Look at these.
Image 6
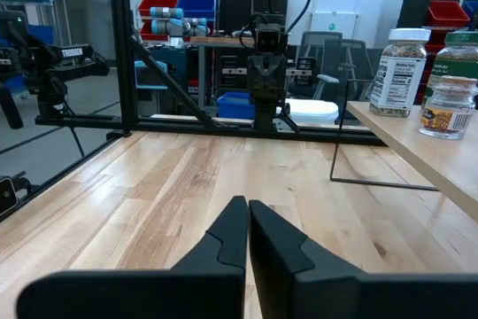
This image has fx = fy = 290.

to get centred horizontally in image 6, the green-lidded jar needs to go left.
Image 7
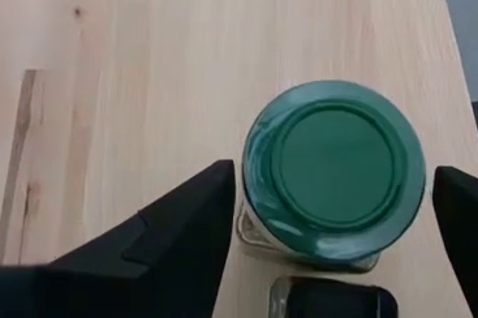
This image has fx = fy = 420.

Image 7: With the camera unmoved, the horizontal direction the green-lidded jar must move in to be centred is left.
